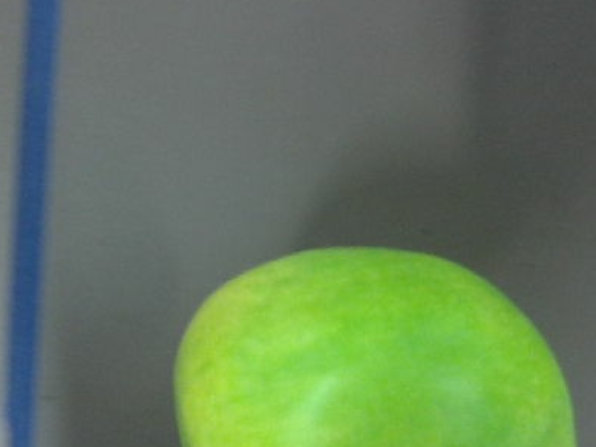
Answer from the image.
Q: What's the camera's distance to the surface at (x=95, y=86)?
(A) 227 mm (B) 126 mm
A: A
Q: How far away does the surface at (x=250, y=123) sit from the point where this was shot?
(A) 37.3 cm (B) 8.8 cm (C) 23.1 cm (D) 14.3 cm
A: C
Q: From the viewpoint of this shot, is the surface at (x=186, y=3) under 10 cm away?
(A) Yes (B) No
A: B
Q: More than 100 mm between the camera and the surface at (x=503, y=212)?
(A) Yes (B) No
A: A
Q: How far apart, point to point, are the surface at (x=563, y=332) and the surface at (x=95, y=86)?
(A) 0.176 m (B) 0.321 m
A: A
